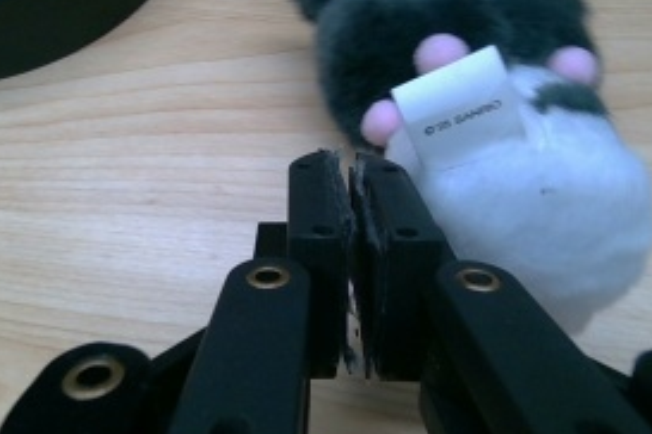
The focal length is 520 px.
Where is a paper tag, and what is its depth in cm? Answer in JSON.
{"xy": [457, 103], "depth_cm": 8.1}
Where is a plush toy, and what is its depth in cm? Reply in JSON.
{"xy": [540, 206], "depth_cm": 7.6}
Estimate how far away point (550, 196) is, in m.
0.075
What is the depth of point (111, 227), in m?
0.147
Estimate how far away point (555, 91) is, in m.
0.084
